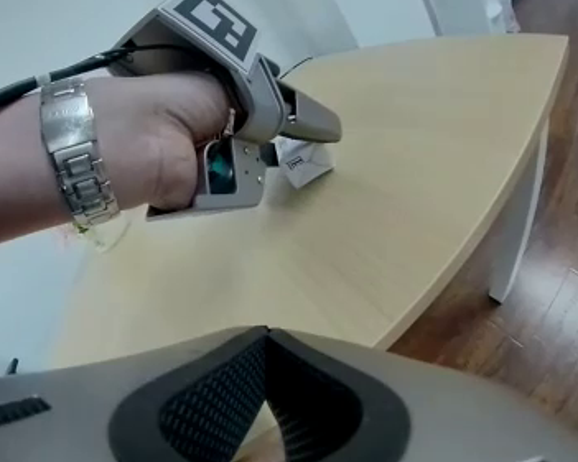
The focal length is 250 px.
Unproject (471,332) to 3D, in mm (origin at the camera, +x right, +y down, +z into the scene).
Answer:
(578, 331, 676)

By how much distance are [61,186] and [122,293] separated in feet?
1.239

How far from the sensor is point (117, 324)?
13.00 inches

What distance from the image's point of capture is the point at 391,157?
23.0 centimetres

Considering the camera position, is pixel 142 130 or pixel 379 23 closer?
pixel 142 130

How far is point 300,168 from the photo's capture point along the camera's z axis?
0.255 m

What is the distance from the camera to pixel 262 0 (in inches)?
30.86

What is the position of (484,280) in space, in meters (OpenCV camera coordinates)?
(0.669, 0.179, 0.734)

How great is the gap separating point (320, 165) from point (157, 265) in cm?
30.1

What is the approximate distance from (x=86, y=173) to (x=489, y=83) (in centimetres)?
35.8

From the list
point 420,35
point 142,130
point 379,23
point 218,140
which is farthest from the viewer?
point 420,35

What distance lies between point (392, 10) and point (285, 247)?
1.229 metres

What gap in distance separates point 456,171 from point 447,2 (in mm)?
1474

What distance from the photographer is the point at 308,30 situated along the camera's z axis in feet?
2.957

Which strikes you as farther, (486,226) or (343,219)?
(343,219)

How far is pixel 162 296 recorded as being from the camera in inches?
12.05

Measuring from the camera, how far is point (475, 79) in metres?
0.218

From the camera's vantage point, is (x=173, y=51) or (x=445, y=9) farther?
(x=445, y=9)

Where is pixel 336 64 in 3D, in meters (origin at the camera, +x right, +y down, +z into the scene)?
(0.111, -0.365, 0.476)

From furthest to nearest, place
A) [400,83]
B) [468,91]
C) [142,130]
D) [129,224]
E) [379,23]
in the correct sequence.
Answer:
[379,23], [129,224], [400,83], [468,91], [142,130]

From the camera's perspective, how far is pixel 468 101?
0.684 ft

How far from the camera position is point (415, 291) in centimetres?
15.1

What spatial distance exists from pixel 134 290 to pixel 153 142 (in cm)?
34.9
